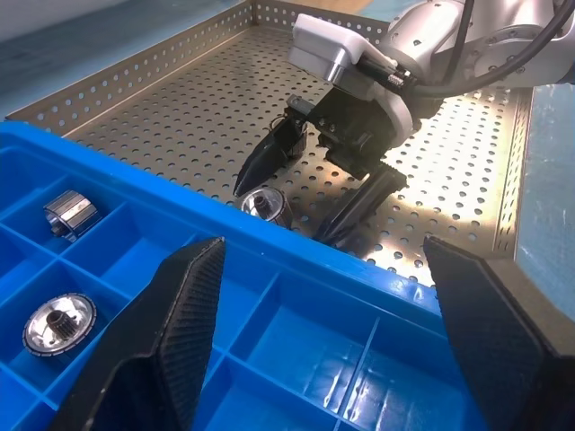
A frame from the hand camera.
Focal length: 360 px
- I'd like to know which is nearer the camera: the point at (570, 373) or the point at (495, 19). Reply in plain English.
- In this photo, of the point at (570, 373) and the point at (495, 19), the one closer to the camera is the point at (570, 373).
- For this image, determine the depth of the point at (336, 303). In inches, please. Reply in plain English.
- The point at (336, 303) appears at a camera distance of 7.2 inches.
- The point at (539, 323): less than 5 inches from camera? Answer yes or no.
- yes
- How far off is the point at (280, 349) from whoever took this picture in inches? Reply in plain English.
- Measured from the camera, the point at (280, 349) is 7.5 inches away.
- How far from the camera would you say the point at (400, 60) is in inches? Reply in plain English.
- From where the picture was taken, the point at (400, 60) is about 9.2 inches away.
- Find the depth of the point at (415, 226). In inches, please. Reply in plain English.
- From the lens, the point at (415, 226) is about 10.5 inches away.
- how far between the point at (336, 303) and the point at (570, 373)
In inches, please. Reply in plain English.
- The vector from the point at (336, 303) to the point at (570, 373) has a length of 5.1 inches.
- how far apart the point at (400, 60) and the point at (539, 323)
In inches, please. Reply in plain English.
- The distance separating the point at (400, 60) and the point at (539, 323) is roughly 8.5 inches.
